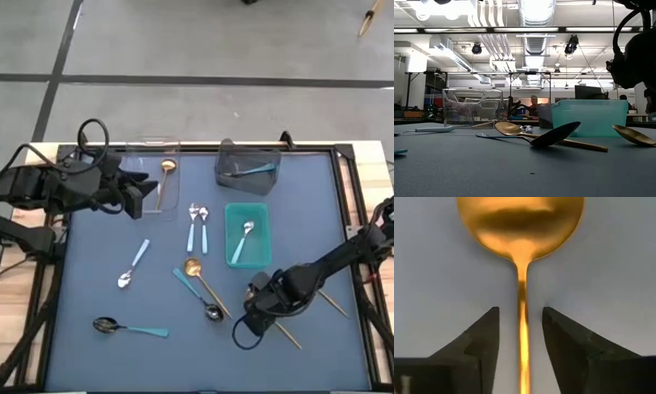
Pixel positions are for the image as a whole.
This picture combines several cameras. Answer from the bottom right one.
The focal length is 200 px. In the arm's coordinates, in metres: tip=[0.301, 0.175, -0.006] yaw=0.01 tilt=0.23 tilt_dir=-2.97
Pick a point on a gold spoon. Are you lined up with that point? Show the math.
Gold spoon: pixel (521, 211)
Where the gripper would land: (525, 316)
Offset right in the image ≈ -0.003 m
Offset up in the image ≈ 0.054 m
Image right, in the arm's axes = (cos(yaw), sin(yaw)) = (cos(0.01), sin(0.01)) = (1.000, 0.010)
Image up, in the arm's axes = (-sin(yaw), cos(yaw)) = (-0.010, 1.000)
Move = offset right · image right + offset up · image up = -0.003 · (1.000, 0.010) + 0.054 · (-0.010, 1.000) = (-0.004, 0.054) m
Goal = tip + move = (0.301, 0.175) + (-0.004, 0.054) = (0.297, 0.229) m
Distance to move = √((-0.004)² + 0.054²) = 0.054 m
Lined up (within 0.02 m)? 0.054 ≥ 0.02, so no
